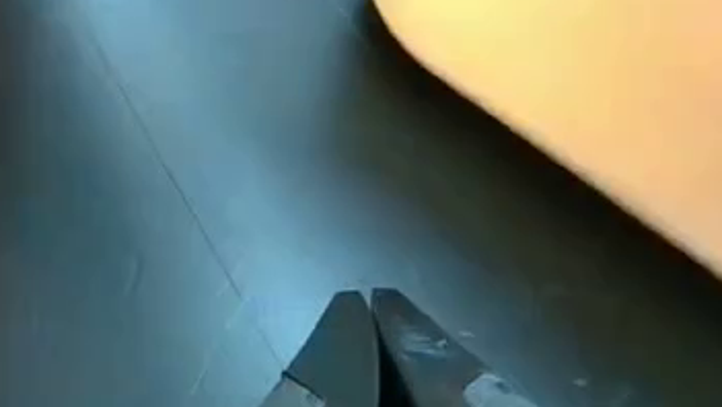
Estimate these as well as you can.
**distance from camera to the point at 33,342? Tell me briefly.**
Roughly 11.9 centimetres from the viewpoint.

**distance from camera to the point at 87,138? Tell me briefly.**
Roughly 14.5 centimetres from the viewpoint.

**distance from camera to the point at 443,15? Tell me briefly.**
Roughly 13.9 centimetres from the viewpoint.

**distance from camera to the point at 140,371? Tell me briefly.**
Roughly 11.9 centimetres from the viewpoint.

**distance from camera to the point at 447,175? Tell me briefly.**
Roughly 15.0 centimetres from the viewpoint.

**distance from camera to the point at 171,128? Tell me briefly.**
Roughly 14.9 centimetres from the viewpoint.

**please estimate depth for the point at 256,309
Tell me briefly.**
12.8 centimetres or so.

